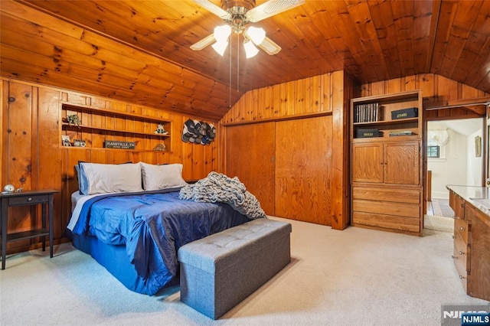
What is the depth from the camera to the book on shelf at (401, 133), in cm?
342.0
